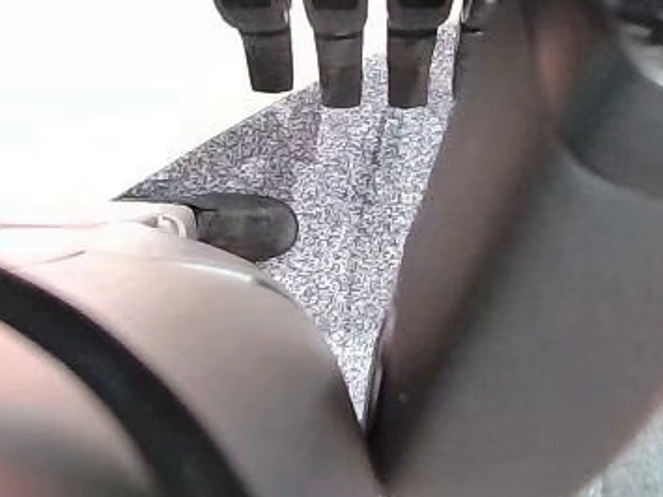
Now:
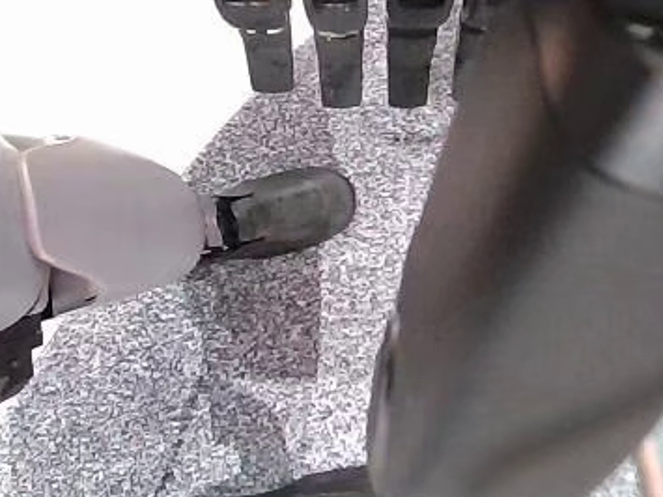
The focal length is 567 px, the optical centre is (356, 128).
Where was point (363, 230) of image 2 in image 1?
[295, 263]
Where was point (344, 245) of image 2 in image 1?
[275, 270]
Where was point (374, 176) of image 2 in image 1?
[318, 221]
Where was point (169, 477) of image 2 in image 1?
hidden
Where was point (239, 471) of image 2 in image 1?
hidden
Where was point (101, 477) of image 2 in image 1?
hidden
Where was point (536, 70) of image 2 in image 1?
on the gripper
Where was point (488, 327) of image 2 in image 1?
on the gripper
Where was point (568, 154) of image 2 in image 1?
on the gripper
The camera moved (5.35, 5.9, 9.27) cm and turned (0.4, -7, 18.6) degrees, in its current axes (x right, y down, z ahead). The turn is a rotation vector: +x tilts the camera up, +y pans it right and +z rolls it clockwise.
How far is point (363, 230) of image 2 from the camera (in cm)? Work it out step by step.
Same point in image 1: (295, 263)
Lens distortion: small
With the camera's turn undone = (295, 263) rotated by (-0.4, 7, -18.6) degrees = (410, 268)
Shift in x = 410 - 363 = 47 px
Pixels from centre = 410 - 356 = 54 px
Depth = (focal length * move right - pixels from centre * move ahead) / shift = (567 * 5.35 - 54 * 9.27) / 47 = (3033.45 - 500.58) / 47 = 2532.87 / 47 = 53.9 cm
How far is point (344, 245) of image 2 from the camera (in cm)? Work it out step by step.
Same point in image 1: (275, 270)
Lens distortion: small
With the camera's turn undone = (275, 270) rotated by (-0.4, 7, -18.6) degrees = (393, 281)
Shift in x = 393 - 344 = 49 px
Pixels from centre = 393 - 356 = 37 px
Depth = (focal length * move right - pixels from centre * move ahead) / shift = (567 * 5.35 - 37 * 9.27) / 49 = (3033.45 - 342.99) / 49 = 2690.46 / 49 = 54.9 cm
